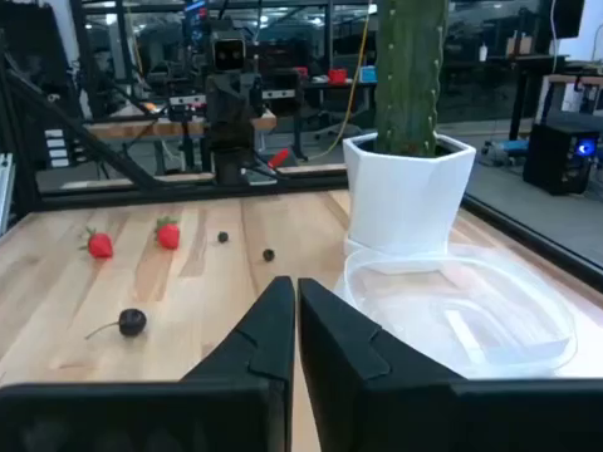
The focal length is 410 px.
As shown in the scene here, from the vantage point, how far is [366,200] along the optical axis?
46.6 cm

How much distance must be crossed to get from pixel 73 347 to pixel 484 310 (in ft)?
1.263

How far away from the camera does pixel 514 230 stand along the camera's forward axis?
22.43 inches

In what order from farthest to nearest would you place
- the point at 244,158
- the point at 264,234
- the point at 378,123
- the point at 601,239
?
the point at 601,239
the point at 244,158
the point at 264,234
the point at 378,123

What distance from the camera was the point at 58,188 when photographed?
748mm

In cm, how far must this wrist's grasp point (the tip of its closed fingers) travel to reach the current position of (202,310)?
32.6

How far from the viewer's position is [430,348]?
359mm

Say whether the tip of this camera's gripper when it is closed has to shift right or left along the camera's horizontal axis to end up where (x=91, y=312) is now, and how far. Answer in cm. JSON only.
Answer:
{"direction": "left", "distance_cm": 21.8}

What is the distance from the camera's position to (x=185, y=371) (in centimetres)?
33.1

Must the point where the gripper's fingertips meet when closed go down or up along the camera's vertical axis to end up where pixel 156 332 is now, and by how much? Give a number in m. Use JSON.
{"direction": "down", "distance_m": 0.082}

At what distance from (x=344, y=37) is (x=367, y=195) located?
4.424m

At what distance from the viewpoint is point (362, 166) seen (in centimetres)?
44.8

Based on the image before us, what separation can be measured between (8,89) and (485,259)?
740mm

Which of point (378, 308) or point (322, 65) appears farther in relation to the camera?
point (322, 65)

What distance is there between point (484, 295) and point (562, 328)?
0.070 metres

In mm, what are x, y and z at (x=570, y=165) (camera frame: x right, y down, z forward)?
(2023, -460, 3276)

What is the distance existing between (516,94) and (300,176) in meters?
4.105

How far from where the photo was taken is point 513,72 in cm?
393.1

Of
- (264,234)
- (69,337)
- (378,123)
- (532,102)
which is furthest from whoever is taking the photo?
(532,102)

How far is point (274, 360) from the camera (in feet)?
0.209

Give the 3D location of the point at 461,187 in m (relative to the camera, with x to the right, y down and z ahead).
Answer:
(0.172, -0.041, 0.461)

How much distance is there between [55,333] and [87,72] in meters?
2.207

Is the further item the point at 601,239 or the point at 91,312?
the point at 601,239

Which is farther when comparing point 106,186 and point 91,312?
point 106,186

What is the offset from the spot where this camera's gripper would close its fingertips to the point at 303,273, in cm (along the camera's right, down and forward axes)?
(0.1, 3.6, 37.2)

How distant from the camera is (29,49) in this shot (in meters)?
1.881

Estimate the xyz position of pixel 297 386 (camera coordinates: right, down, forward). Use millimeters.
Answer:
(-4, 124, 320)
